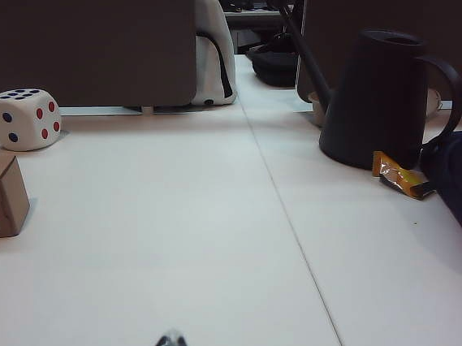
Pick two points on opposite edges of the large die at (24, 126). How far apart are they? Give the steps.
Actual size ≈ 10.5 cm
Opposite edges: (22, 88), (26, 150)
Size in pixels = √((26 - 22)² + (150 - 88)²) = 62 px
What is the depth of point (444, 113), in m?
0.753
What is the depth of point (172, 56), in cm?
70.1
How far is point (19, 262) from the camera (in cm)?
35.5
